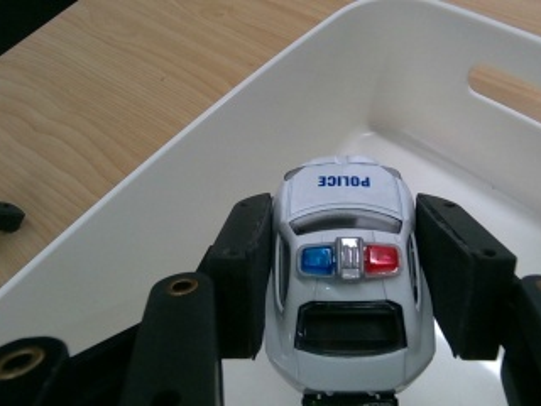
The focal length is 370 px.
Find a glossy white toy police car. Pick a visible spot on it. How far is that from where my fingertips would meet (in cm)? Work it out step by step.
Where the fingertips would meet: at (340, 231), depth ≈ 11.2 cm
Glossy white toy police car: at (349, 308), depth ≈ 8.3 cm
Ahead = object depth - fingertip depth = 8.3 - 11.2 = -2.9 cm
Right of the fingertips ≈ 0.0 cm
Down from the fingertips ≈ 1.6 cm
Straight-line distance = √(ahead² + right² + down²) = √((-2.9)² + 0.0² + 1.6²) = 3.3 cm
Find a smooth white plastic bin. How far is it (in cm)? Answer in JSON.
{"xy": [360, 92], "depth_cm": 23.0}
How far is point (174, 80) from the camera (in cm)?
31.0
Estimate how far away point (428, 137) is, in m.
0.237
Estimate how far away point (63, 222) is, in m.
0.256
